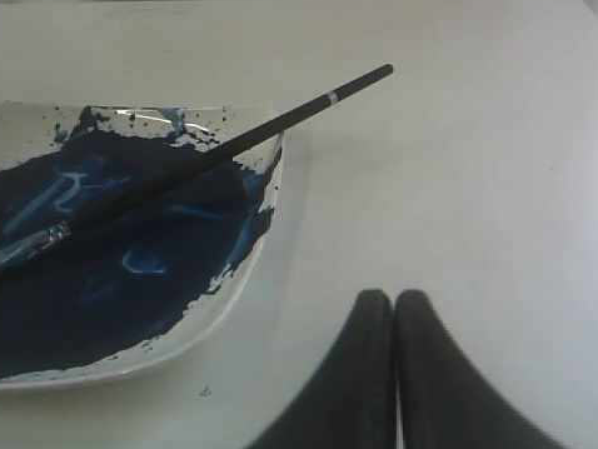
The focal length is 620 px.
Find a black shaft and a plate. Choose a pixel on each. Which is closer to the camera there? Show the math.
Black shaft: pixel (111, 206), depth: about 37.1 cm
Plate: pixel (125, 299), depth: about 32.9 cm
Compare the depths: 32.9 < 37.1
Answer: plate
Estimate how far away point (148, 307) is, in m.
0.32
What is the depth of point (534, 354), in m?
0.31
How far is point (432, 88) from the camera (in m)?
0.53
